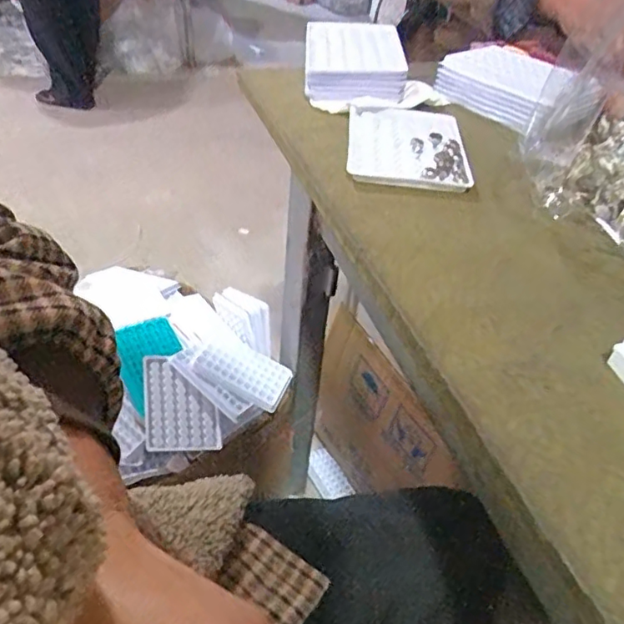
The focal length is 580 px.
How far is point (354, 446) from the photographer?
97.0cm

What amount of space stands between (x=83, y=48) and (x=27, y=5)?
0.812ft

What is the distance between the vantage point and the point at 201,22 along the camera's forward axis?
103.85 inches

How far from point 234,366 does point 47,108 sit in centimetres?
194.6

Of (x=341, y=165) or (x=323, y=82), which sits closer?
(x=341, y=165)

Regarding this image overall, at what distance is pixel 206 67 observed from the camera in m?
2.561

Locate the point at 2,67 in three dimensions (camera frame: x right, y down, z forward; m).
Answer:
(-1.246, -0.985, 2.313)

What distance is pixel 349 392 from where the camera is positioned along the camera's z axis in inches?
37.74

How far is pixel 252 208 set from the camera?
6.207 feet

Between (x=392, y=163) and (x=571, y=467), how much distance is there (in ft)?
0.887

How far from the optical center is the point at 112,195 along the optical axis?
2.115 m

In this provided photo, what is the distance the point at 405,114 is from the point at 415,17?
54.7 centimetres

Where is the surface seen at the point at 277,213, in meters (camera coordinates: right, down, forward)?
(-0.109, -0.310, 1.818)

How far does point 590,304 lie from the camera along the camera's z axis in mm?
355

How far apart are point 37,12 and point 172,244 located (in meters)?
1.290

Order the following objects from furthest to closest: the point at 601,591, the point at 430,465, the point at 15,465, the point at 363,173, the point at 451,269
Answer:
the point at 430,465, the point at 363,173, the point at 451,269, the point at 601,591, the point at 15,465

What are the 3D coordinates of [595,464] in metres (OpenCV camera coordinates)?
(0.127, 0.068, 0.258)

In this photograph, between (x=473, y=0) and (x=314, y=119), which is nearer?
(x=314, y=119)

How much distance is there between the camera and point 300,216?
682mm

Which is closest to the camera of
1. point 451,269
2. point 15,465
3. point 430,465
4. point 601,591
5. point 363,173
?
point 15,465

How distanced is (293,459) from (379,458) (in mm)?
139

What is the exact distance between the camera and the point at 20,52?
2.334 m

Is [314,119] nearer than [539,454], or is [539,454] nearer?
[539,454]
